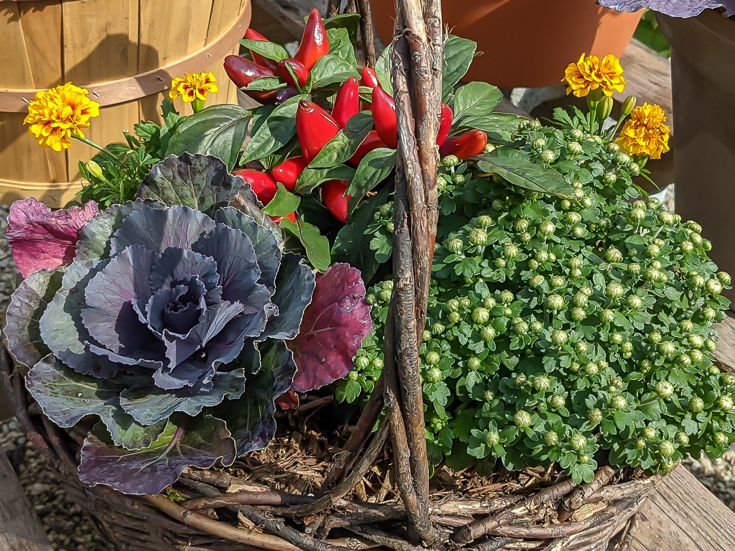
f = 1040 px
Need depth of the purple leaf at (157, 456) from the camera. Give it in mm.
583 mm.

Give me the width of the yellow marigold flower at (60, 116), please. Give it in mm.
50 mm.

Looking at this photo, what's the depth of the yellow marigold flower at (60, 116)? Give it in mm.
759 mm.

